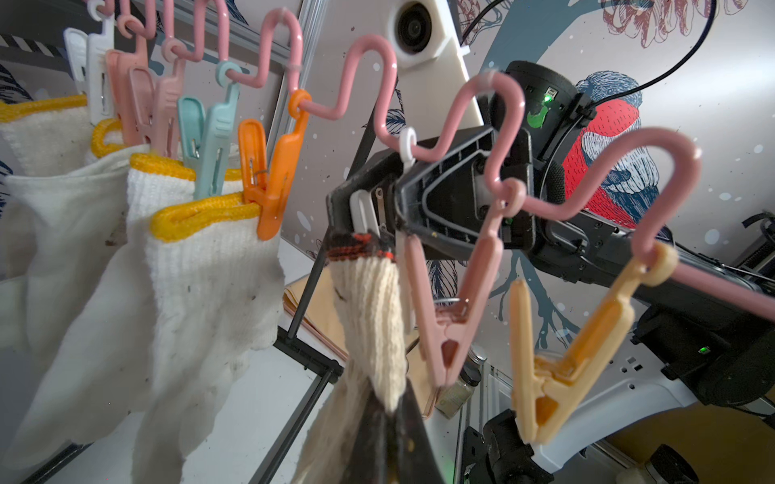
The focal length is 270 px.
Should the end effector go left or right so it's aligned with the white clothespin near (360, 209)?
Left.

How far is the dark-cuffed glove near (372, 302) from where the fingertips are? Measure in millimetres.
Approximately 42 mm.

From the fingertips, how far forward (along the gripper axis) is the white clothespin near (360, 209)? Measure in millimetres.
Approximately 41 mm.

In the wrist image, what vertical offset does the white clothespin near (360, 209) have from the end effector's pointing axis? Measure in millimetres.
Up: 48 mm.

